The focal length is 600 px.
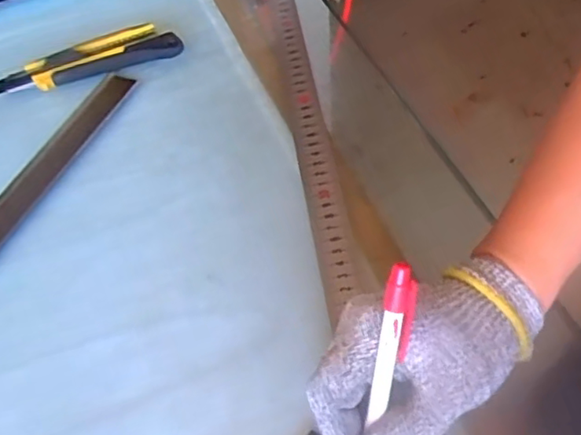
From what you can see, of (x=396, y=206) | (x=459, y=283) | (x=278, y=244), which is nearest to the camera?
(x=459, y=283)

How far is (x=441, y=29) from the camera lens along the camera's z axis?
5.802ft

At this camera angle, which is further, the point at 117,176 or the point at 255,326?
the point at 117,176

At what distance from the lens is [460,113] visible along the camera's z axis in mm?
1592

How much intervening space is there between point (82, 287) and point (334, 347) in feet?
0.697

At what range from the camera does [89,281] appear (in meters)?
0.428

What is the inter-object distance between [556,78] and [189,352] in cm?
151.7

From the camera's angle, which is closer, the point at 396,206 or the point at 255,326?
the point at 255,326

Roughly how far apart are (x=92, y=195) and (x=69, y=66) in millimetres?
136

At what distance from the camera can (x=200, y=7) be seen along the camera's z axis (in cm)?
58.7

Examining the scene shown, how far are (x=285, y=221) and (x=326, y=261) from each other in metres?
0.046

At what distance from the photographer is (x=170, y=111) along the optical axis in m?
0.515

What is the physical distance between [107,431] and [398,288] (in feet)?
0.717

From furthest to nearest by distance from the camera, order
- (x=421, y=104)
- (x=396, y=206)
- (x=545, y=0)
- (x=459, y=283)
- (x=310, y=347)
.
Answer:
(x=545, y=0), (x=421, y=104), (x=396, y=206), (x=310, y=347), (x=459, y=283)

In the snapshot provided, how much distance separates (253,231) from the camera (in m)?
0.434

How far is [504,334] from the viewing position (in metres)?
0.293

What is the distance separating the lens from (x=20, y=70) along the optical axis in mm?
541

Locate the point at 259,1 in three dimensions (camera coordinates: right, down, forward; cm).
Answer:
(-4.8, -34.2, 95.1)

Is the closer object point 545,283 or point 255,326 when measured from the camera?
point 545,283

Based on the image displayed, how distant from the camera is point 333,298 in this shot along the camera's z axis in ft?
1.282

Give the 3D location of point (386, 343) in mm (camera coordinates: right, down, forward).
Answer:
(44, 57, 271)

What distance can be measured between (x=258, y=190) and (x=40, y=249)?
164mm

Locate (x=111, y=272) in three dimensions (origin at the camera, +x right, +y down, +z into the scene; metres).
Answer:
(-0.127, 0.039, 0.431)
